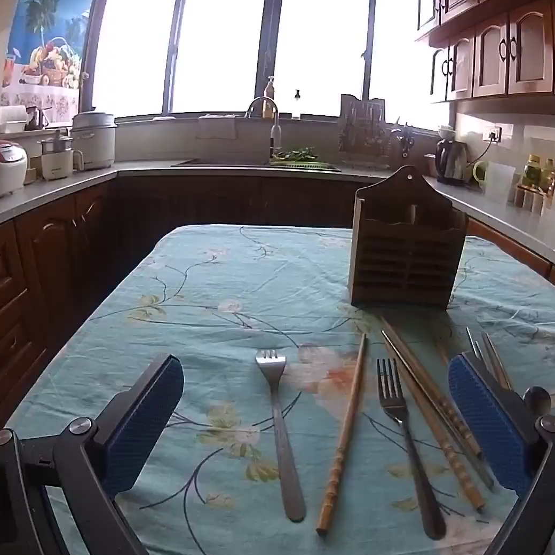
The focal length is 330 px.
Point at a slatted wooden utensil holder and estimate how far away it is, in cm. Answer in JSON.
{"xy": [408, 230], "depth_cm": 43.2}
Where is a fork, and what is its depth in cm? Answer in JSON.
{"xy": [390, 394], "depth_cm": 30.4}
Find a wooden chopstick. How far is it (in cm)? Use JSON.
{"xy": [331, 494], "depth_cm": 19.2}
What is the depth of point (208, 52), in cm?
180.8
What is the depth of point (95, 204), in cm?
125.4
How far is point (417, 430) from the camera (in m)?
0.26
